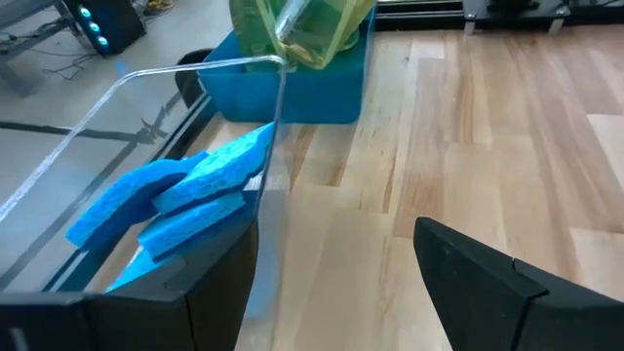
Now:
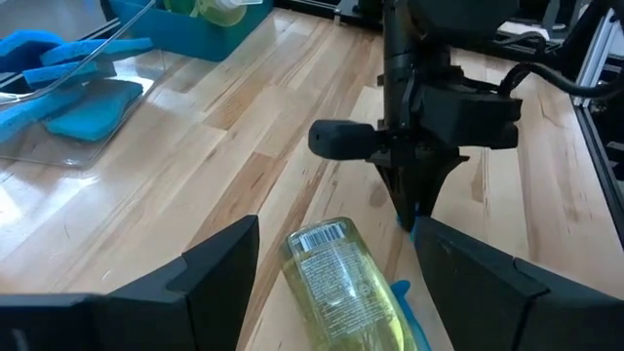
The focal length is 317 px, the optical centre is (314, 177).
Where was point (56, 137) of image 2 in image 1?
hidden
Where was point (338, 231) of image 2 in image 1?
out of view
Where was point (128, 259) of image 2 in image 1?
out of view
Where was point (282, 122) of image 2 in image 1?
[514, 207]
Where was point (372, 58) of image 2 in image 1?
[557, 70]
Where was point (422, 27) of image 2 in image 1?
moved
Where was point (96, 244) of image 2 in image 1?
out of view
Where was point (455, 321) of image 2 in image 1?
on the gripper
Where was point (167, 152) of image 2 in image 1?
[371, 310]
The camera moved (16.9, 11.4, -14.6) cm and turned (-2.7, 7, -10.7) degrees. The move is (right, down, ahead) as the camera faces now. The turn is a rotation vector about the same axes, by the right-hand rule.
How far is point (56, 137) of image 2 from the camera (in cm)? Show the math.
Match in image 1: hidden, so can't triangulate
Depth by eye ≈ 36.4 cm
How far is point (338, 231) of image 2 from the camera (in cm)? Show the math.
Match in image 1: out of view, so can't triangulate
Depth by eye ≈ 24.1 cm
